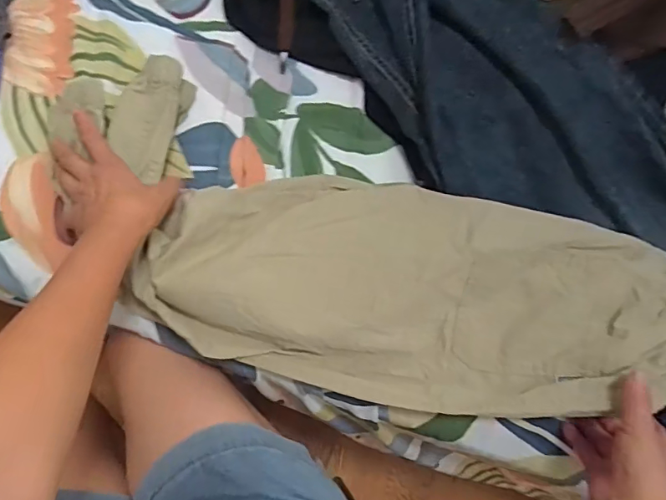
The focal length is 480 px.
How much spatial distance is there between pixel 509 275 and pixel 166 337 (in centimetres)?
36.8

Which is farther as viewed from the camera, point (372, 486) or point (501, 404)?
point (372, 486)

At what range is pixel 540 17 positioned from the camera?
50.8 cm

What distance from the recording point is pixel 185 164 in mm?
515

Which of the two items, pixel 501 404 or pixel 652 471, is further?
pixel 501 404

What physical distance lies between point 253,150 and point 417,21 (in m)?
0.22

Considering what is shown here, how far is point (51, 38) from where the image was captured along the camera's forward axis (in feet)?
1.74

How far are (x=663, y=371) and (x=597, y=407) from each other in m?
0.07

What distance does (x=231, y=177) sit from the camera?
526mm

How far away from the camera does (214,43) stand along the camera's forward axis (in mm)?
569

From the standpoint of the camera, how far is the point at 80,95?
0.46 metres

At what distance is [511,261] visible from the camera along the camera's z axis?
1.683 ft

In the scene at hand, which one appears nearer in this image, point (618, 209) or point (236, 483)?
point (236, 483)

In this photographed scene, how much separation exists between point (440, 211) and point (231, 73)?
0.29m

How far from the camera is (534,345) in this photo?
0.51 metres

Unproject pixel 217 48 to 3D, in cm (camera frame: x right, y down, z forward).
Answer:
(-14.0, -24.0, 56.7)

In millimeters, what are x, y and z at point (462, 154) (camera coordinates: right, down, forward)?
(131, -98, 526)

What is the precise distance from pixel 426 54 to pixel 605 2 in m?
0.15

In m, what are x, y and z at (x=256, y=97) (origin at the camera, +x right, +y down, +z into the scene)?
(-0.091, -0.176, 0.554)

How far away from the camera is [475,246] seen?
1.638 feet

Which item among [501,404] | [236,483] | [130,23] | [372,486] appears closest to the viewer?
[236,483]

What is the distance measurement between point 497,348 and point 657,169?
24.2cm

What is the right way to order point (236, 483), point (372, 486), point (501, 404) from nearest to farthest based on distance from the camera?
point (236, 483) → point (501, 404) → point (372, 486)
